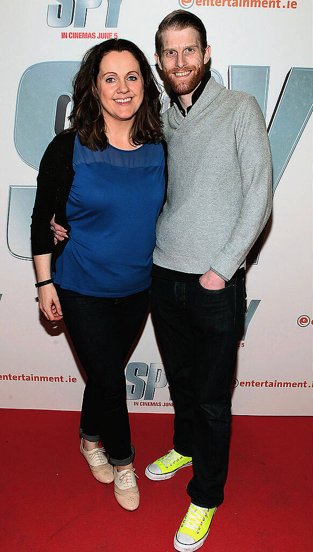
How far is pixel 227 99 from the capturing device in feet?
5.09

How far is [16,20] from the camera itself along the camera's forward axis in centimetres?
207

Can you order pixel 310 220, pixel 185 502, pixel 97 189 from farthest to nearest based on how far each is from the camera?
1. pixel 310 220
2. pixel 185 502
3. pixel 97 189

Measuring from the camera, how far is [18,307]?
241 cm

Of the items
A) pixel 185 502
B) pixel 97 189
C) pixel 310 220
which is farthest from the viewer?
pixel 310 220

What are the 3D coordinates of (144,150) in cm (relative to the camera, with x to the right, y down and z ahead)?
(-4, -44, 162)

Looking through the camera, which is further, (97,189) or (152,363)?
(152,363)

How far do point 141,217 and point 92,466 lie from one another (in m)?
1.15

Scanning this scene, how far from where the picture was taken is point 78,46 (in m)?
2.08

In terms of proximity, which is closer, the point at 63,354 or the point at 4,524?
the point at 4,524

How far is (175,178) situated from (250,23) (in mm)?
934

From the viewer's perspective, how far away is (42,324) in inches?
95.7

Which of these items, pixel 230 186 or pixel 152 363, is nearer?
pixel 230 186

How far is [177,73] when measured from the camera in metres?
1.57

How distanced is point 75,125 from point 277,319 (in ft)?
4.64

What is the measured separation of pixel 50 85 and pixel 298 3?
3.81 ft

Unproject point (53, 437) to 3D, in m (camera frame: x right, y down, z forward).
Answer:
(-0.52, 0.81, 2.30)

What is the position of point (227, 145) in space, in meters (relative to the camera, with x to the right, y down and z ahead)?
(0.24, -0.43, 1.52)

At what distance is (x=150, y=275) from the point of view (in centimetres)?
178

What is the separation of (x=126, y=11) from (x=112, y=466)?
79.7 inches

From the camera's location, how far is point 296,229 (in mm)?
2256

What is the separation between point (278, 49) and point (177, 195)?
0.97m

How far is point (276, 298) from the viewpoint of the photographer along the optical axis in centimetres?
235
